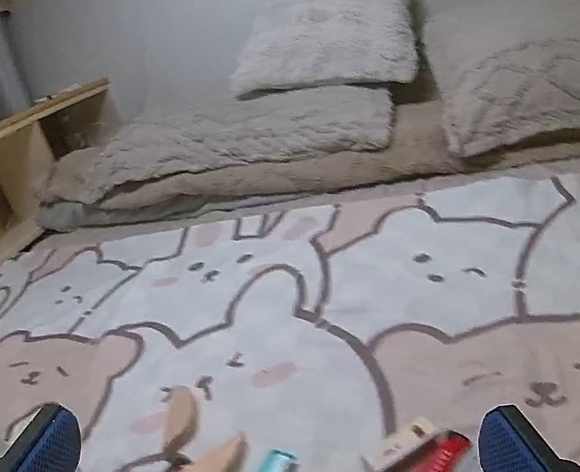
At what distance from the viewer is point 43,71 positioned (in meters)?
1.388

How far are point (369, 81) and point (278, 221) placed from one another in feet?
1.259

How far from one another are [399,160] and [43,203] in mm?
835

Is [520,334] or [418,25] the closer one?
[520,334]

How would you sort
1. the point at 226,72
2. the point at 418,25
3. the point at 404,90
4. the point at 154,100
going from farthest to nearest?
the point at 154,100, the point at 226,72, the point at 418,25, the point at 404,90

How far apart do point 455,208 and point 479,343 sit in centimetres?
26.4

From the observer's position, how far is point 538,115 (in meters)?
0.684

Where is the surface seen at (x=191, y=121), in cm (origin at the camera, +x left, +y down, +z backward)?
(20.3, -24.0, -95.2)

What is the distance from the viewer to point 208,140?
90.7 cm

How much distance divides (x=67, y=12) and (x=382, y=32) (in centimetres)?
101.1

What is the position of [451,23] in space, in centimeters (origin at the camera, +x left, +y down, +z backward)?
(-34.3, -45.9, -90.1)

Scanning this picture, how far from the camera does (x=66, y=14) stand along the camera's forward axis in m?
1.270

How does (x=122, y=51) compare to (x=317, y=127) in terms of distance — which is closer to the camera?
(x=317, y=127)

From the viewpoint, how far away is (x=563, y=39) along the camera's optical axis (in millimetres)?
692

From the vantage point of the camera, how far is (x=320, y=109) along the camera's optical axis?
0.875 metres

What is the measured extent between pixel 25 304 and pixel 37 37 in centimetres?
104.9

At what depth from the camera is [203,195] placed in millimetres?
899

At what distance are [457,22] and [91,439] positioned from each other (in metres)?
0.982

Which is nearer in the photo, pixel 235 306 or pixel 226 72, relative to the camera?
pixel 235 306

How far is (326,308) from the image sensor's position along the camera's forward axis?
51.0cm

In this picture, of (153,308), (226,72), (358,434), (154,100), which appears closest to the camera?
(358,434)

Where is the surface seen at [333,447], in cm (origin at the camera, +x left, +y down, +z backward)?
(-3.4, 16.2, -33.9)

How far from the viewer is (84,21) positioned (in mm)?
1272
